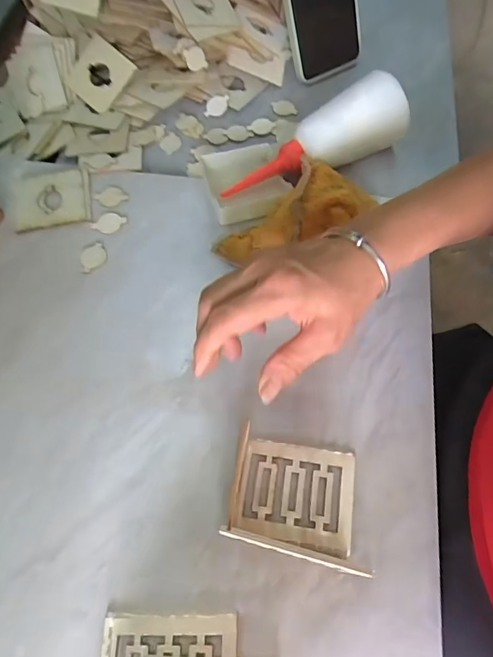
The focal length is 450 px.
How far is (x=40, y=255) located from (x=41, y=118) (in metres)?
0.208

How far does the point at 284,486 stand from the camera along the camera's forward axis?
30.9 centimetres

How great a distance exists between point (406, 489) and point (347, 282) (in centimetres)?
15.0

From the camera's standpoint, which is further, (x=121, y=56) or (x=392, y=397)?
(x=121, y=56)

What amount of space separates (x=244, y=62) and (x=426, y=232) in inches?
12.75

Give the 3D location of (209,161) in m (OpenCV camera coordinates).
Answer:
(-0.035, -0.160, 0.434)

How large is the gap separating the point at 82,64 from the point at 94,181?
0.162 meters

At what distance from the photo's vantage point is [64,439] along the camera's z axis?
1.075 feet

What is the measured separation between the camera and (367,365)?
343mm

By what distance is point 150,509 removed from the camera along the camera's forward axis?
305mm

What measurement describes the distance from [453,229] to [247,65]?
326 millimetres

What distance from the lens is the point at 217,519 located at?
12.06 inches

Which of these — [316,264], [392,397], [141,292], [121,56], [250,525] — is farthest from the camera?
[121,56]

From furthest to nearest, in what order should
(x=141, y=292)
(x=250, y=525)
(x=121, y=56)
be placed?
(x=121, y=56)
(x=141, y=292)
(x=250, y=525)

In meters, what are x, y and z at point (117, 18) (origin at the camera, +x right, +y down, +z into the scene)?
(-0.140, -0.337, 0.492)

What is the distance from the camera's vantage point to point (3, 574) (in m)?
0.289

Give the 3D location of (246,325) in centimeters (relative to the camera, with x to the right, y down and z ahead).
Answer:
(0.0, -0.2, 26.6)

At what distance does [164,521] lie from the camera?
0.995 ft

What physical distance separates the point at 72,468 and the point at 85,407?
1.76 inches

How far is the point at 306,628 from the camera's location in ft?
0.899

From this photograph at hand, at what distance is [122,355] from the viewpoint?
357 millimetres

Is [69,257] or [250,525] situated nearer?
[250,525]

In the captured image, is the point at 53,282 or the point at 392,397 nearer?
the point at 392,397
